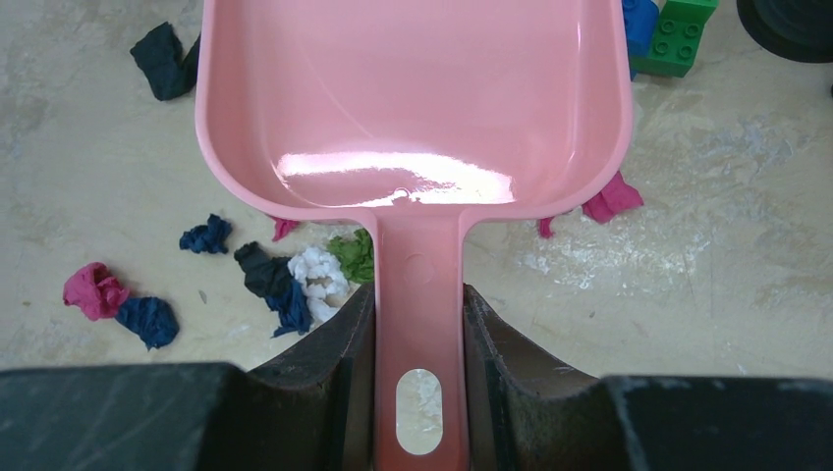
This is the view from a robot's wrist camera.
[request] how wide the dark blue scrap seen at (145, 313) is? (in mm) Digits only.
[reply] 37
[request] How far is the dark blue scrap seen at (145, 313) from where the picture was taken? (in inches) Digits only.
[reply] 15.7
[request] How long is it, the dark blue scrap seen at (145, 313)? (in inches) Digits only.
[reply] 2.2
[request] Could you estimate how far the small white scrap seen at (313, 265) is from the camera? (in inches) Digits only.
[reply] 14.9
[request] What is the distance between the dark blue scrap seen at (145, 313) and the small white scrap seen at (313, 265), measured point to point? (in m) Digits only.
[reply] 0.173
